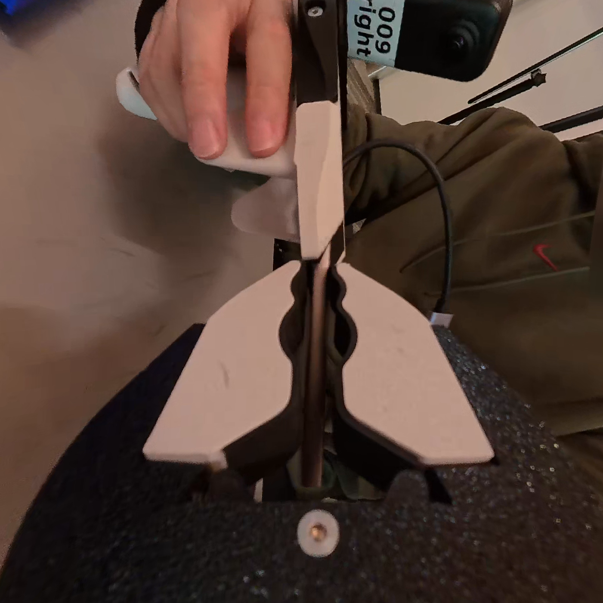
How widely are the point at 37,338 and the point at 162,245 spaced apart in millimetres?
108

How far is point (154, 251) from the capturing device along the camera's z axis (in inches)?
10.72

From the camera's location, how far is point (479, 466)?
0.06m

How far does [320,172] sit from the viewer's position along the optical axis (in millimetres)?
122

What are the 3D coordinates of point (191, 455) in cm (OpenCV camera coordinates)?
(-2.0, 2.8, 6.5)

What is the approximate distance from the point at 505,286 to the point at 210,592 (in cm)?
40.7

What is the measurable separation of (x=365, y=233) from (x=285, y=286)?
348mm

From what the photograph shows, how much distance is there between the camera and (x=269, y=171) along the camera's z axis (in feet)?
0.44

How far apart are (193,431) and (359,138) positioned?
44.7 cm

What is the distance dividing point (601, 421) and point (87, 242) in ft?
1.44

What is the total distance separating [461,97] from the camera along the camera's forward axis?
116.34 inches

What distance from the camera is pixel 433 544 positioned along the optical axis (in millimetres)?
48

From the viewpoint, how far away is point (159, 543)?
0.164 ft

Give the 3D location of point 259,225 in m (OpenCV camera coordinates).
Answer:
(-0.021, -0.040, 0.181)

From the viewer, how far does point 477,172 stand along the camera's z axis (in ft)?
1.34

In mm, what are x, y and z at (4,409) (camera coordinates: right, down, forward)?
(-150, 54, 186)

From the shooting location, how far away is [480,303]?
376 mm

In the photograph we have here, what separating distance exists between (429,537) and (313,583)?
0.056 feet
